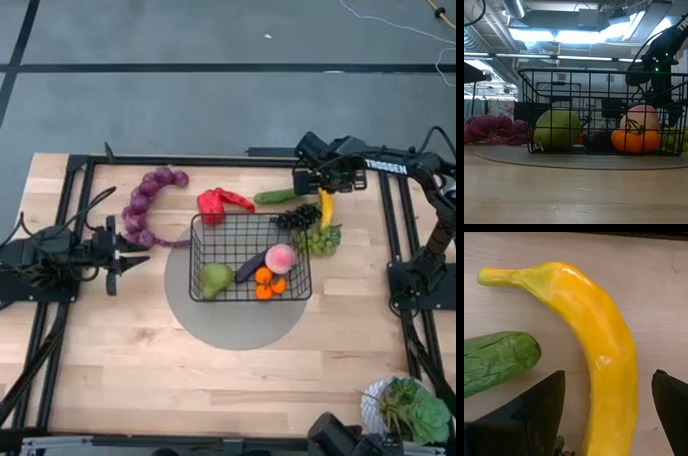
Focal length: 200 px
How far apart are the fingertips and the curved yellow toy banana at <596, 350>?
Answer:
1.7 cm.
